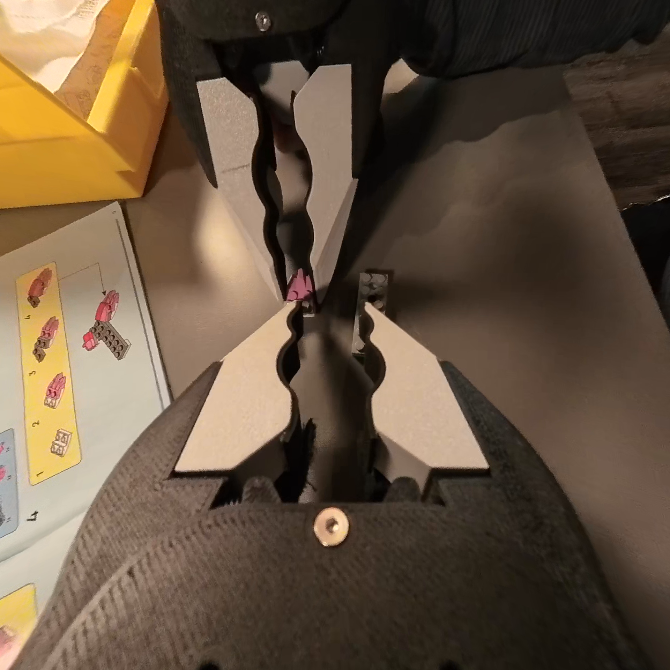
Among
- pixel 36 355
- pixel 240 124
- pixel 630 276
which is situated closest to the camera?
pixel 240 124

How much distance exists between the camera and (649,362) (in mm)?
137

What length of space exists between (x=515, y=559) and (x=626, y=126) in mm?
1603

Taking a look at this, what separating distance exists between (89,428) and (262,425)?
0.478 feet

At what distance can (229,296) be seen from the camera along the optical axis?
0.17 metres

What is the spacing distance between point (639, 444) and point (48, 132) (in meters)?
0.34

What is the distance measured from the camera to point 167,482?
0.06 meters

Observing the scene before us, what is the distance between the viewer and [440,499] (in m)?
0.06

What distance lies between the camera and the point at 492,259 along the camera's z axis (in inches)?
6.44

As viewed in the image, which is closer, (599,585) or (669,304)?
(599,585)

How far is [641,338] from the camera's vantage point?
0.462 ft

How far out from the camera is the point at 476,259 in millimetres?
165

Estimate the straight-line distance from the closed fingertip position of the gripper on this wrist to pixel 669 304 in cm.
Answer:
28.4

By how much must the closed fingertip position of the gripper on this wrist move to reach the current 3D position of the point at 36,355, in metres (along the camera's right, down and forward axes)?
(-0.185, 0.028, 0.022)

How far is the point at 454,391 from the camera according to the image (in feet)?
0.27

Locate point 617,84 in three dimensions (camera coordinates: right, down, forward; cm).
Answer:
(108.3, -96.1, 107.7)

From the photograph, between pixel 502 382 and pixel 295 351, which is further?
pixel 502 382

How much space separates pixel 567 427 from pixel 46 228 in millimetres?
354

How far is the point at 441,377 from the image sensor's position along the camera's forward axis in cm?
8.9

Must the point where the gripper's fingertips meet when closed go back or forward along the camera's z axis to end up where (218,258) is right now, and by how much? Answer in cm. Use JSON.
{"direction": "forward", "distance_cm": 3.2}

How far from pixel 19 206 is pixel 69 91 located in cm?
11.0

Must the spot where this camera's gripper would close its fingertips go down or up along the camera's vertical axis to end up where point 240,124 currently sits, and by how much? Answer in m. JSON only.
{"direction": "up", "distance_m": 0.077}

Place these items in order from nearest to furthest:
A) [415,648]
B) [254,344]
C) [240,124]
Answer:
[415,648]
[254,344]
[240,124]

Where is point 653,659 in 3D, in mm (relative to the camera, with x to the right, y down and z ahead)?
(118, 120, 104)

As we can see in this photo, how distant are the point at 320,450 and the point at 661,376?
168 millimetres

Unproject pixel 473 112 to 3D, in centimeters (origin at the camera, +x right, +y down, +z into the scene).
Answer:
(9.9, -15.9, 20.1)
